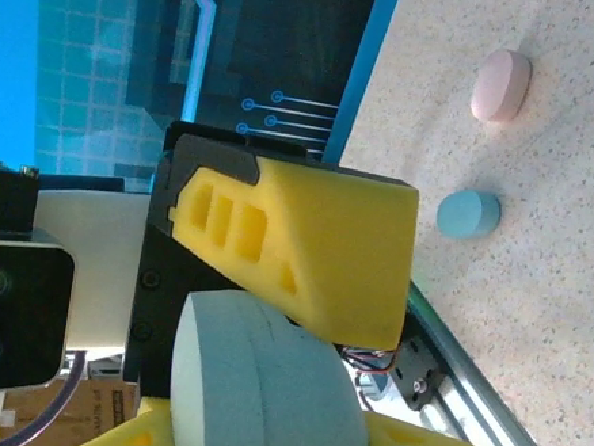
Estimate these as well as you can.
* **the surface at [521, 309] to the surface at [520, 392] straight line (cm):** 6.6
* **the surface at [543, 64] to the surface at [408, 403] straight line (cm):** 33.7
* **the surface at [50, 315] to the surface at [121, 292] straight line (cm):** 2.7
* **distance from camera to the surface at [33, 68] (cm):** 64.4
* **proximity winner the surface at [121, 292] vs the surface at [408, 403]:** surface at [121, 292]
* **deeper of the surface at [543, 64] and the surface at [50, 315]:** surface at [543, 64]
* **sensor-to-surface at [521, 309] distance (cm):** 44.1
